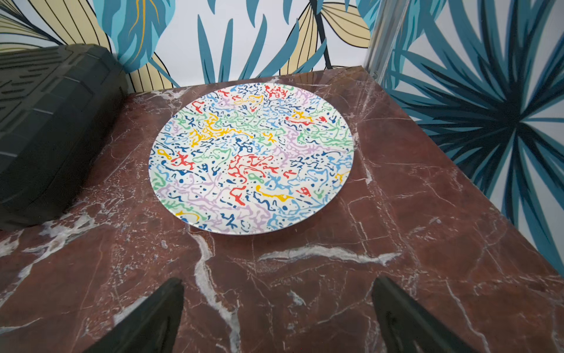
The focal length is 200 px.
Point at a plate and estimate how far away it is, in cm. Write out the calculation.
Pixel: (251, 156)
Endpoints: (149, 173), (353, 144)
Size in pixels = √((353 − 149)² + (173 − 144)²) = 206 px
Physical size ≈ 24.6 cm
Depth = focal length × physical size / size in pixels = 200 × 24.6 / 206 = 23.9 cm
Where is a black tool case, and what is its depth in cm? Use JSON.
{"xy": [63, 86], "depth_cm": 23.7}
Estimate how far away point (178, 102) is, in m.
0.348
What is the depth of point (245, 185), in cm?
23.0
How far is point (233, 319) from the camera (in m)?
0.157
